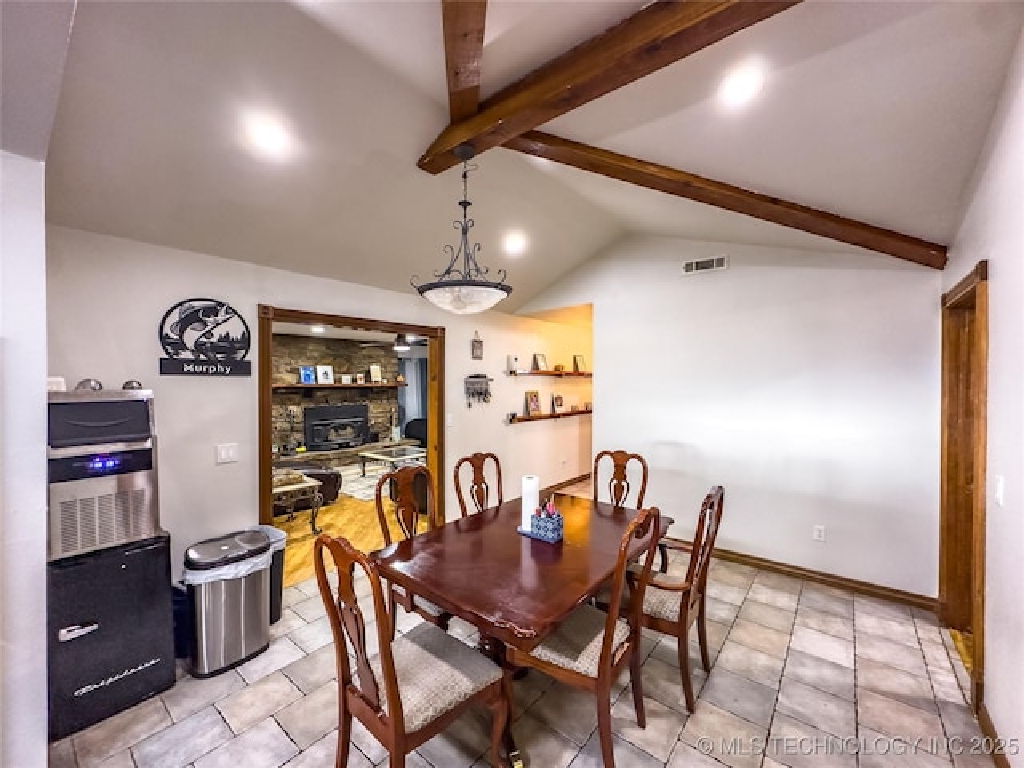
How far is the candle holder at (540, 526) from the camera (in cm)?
217.0
